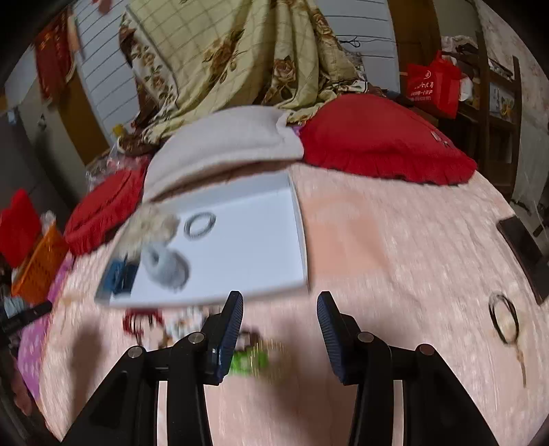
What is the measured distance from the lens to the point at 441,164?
0.275 meters

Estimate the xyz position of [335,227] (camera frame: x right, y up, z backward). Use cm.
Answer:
(7.7, 2.0, -26.5)

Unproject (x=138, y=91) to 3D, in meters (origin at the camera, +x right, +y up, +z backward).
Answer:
(-0.644, 0.709, -0.634)

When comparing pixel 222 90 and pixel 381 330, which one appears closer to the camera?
pixel 381 330

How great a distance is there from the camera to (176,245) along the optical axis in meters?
0.320

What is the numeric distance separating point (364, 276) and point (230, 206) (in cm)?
24.6

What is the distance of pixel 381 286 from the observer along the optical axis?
0.202 metres

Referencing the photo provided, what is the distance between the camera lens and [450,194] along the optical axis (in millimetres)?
265

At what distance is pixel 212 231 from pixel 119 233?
26.1 cm

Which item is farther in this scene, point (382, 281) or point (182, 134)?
point (182, 134)

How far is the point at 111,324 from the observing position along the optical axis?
0.792 feet

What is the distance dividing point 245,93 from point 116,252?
734 millimetres

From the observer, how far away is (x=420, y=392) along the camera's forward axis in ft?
0.150

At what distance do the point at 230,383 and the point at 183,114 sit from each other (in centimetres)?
100.1

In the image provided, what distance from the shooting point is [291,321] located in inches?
8.01

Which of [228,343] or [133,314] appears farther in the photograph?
[133,314]

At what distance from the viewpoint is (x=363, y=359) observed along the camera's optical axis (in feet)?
0.226

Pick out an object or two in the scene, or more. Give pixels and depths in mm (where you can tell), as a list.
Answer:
- blurred bracelets (192,326)
- white tray (261,274): 249 mm
